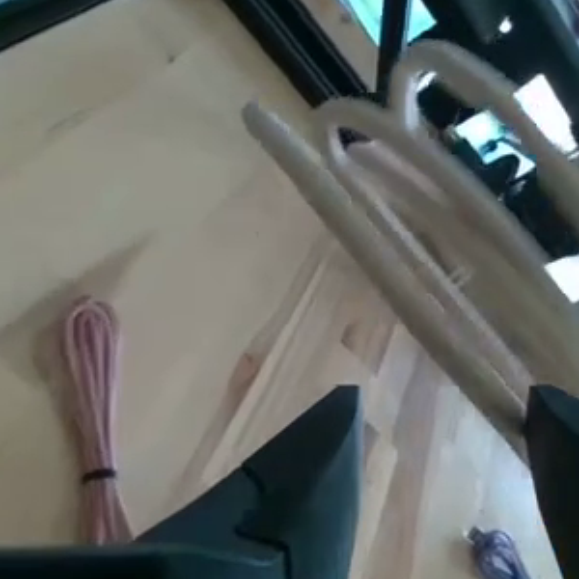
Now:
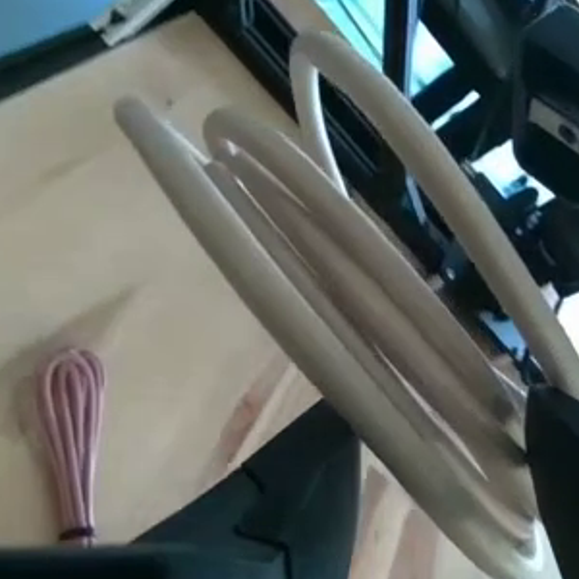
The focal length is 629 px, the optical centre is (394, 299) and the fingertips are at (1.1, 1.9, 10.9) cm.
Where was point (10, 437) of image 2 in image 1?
[32, 382]
